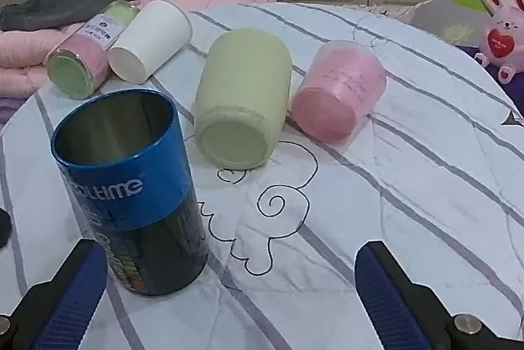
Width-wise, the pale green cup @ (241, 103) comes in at 7 cm.
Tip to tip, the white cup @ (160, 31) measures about 10 cm.
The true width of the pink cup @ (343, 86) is 6 cm.
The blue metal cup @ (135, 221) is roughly 6 cm across.
